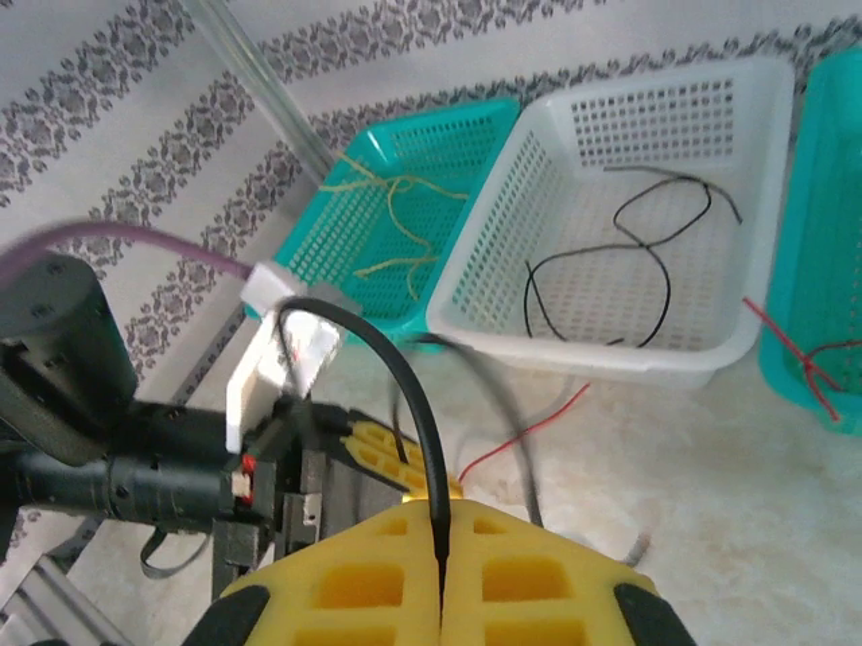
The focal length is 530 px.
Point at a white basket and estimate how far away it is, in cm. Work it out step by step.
Position in the image: (710, 121)
Edges: (483, 187), (775, 232)
Span in pixels = √((775 - 483)² + (232 - 187)²) = 295 px
True span ≈ 27.3 cm
Depth = focal length · true span / span in pixels = 530 · 27.3 / 295 = 49.0 cm
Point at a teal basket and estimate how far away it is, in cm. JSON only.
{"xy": [815, 292], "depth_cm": 39.2}
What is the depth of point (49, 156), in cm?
64.7
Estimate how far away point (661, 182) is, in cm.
58.2
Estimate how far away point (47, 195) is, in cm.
65.1
